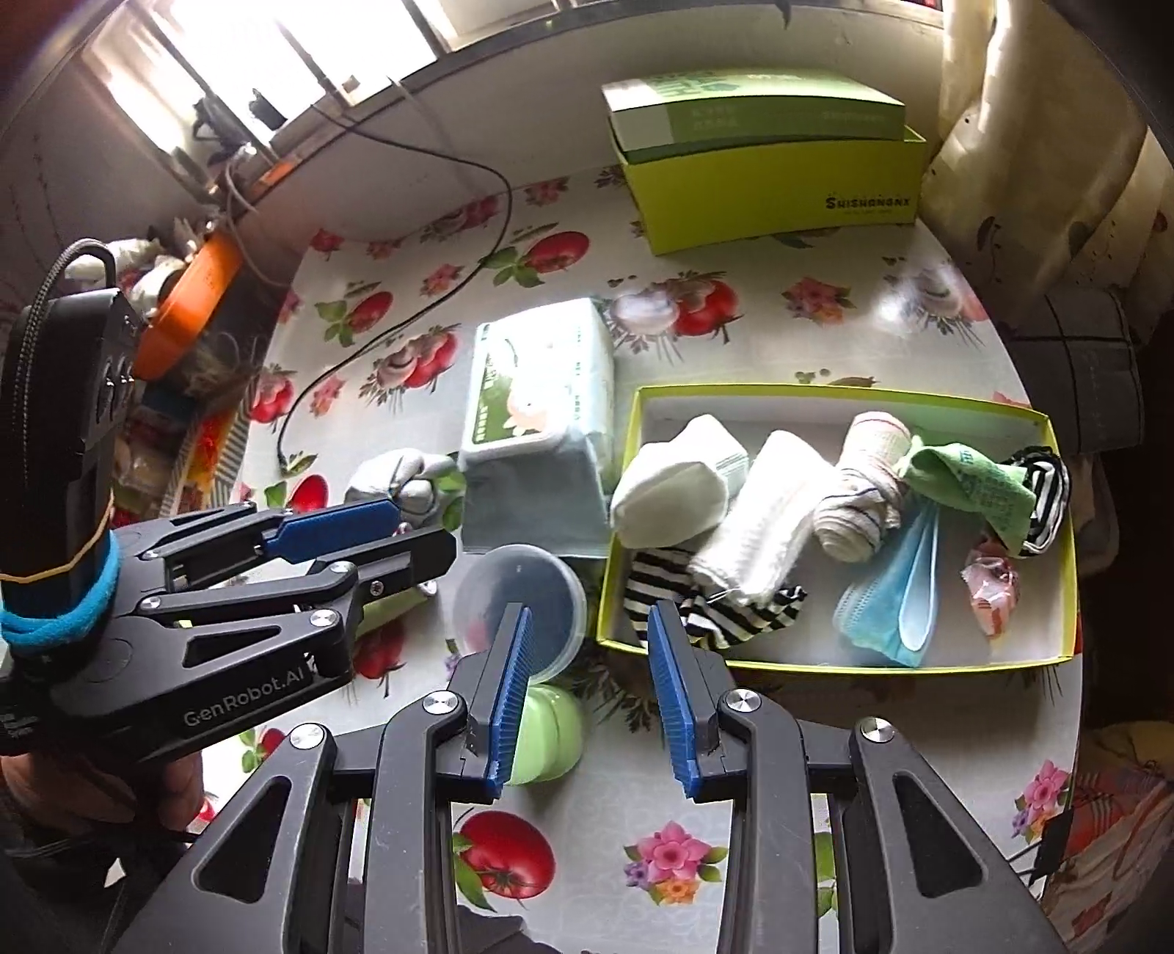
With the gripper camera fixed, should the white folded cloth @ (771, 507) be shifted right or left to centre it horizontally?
left
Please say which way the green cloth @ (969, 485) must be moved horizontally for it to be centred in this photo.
left
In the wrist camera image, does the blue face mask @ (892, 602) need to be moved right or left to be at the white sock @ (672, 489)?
left
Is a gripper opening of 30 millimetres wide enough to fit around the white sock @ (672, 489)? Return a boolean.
false
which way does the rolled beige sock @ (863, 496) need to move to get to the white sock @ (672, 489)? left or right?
left
